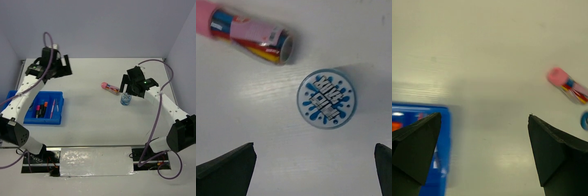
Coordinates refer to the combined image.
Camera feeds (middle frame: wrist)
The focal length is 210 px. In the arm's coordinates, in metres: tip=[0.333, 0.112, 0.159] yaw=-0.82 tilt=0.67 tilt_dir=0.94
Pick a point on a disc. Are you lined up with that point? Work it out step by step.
Disc: at (326, 98)
Going straight down, the gripper lands at: (328, 126)
Offset right in the picture ≈ -0.002 m
Offset up in the picture ≈ 0.029 m
Picture right, in the arm's axes = (cos(yaw), sin(yaw)) = (cos(-0.82), sin(-0.82)) = (0.682, -0.731)
Picture up, in the arm's axes = (-sin(yaw), cos(yaw)) = (0.731, 0.682)
Move = offset right × picture right + offset up × picture up = -0.002 × (0.682, -0.731) + 0.029 × (0.731, 0.682) = (0.020, 0.021) m
Goal = tip + move = (0.333, 0.112) + (0.020, 0.021) = (0.353, 0.133) m
Distance to move = √(0.020² + 0.021²) = 0.029 m
Lined up (within 0.02 m)? 0.029 ≥ 0.02, so no
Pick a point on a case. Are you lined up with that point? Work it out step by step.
Case: at (241, 31)
Going straight down, the gripper lands at: (328, 126)
Offset right in the picture ≈ -0.104 m
Offset up in the picture ≈ 0.103 m
Picture right, in the arm's axes = (cos(yaw), sin(yaw)) = (cos(-0.82), sin(-0.82)) = (0.682, -0.731)
Picture up, in the arm's axes = (-sin(yaw), cos(yaw)) = (0.731, 0.682)
Move = offset right × picture right + offset up × picture up = -0.104 × (0.682, -0.731) + 0.103 × (0.731, 0.682) = (0.004, 0.146) m
Goal = tip + move = (0.333, 0.112) + (0.004, 0.146) = (0.337, 0.258) m
Distance to move = √(0.004² + 0.146²) = 0.146 m
Lined up (within 0.02 m)? 0.146 ≥ 0.02, so no
